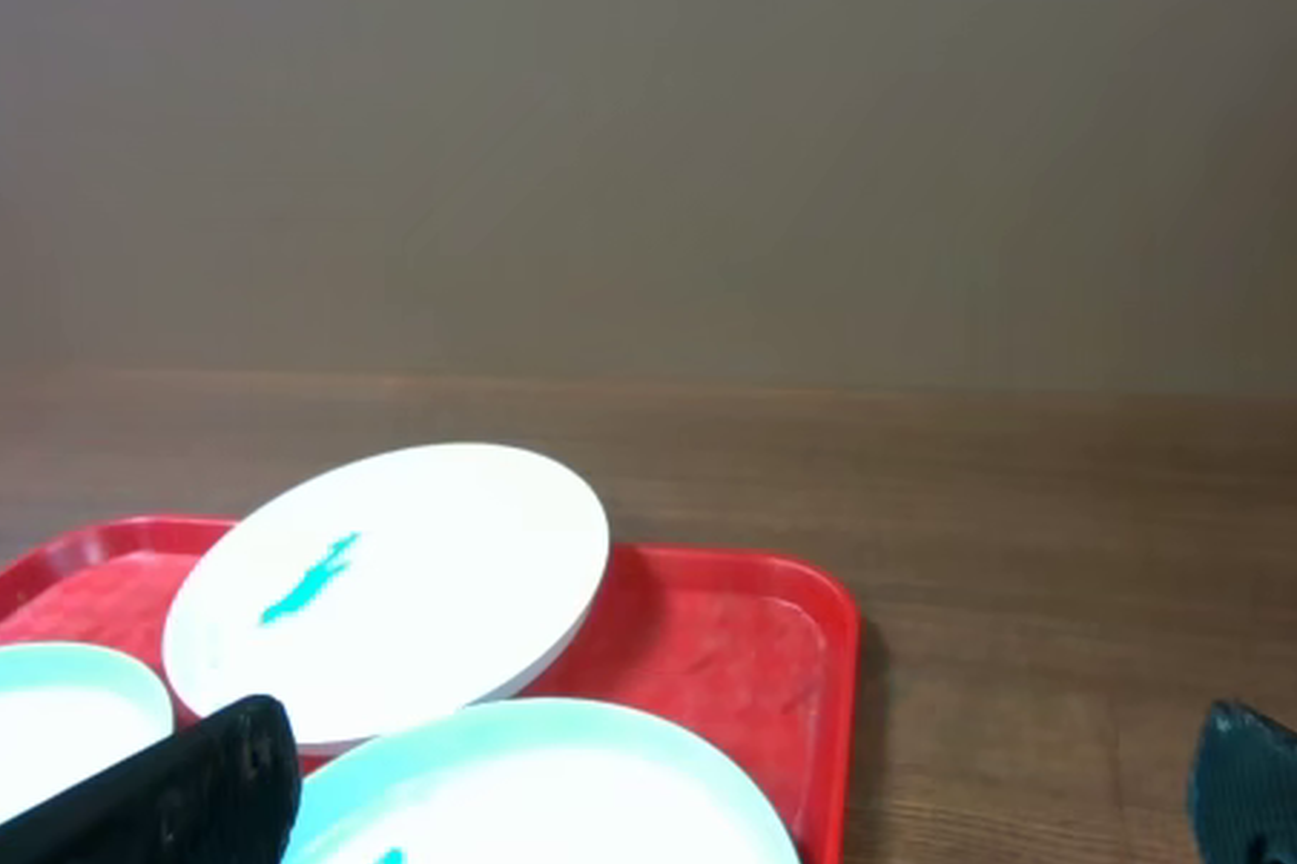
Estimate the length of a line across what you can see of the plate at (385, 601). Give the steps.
Real size ≈ 17.4 cm
Edges: (165, 667), (603, 521)
Size in the image = √((603 - 165)² + (667 - 521)²) = 462 px
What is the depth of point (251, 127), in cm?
59.9
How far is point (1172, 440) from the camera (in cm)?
52.1
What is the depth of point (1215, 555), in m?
0.42
